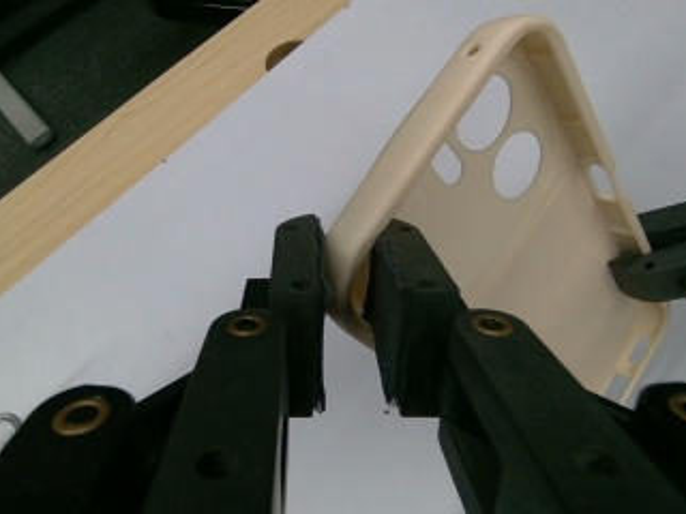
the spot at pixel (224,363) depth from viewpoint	65 mm
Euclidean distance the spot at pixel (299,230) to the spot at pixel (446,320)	41 mm
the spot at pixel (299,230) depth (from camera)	106 mm
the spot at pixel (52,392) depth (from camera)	269 mm
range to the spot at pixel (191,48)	1277 mm
